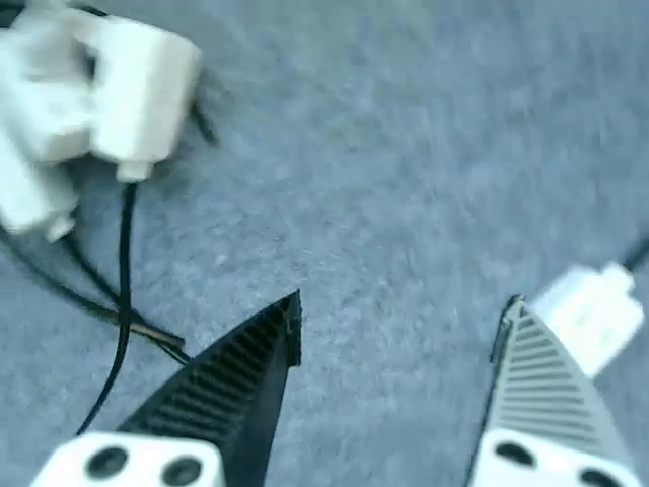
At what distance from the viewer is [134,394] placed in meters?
0.23

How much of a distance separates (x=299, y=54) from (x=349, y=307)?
4.18 inches

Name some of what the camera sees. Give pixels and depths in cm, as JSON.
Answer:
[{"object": "outlet socket", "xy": [592, 308], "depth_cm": 16.8}, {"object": "plugs", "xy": [111, 91], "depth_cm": 16.1}]

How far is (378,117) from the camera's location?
0.18m

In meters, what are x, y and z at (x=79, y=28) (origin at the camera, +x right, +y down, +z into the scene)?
(-0.086, -0.075, 0.161)

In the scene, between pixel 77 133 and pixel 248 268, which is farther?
pixel 248 268

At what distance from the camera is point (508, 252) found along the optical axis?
18.5 cm

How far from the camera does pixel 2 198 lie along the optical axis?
177 mm

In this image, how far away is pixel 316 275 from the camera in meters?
0.20

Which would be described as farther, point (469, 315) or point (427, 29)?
point (469, 315)

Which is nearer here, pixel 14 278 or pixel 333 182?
pixel 333 182

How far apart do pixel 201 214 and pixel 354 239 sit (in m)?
0.07

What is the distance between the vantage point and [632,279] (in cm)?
18.1

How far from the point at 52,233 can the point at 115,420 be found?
0.336 ft

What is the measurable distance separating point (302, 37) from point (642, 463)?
0.23 meters

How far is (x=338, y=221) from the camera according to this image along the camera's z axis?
7.55 inches

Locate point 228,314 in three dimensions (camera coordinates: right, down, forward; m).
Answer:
(-0.044, 0.032, 0.209)

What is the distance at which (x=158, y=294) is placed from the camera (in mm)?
211
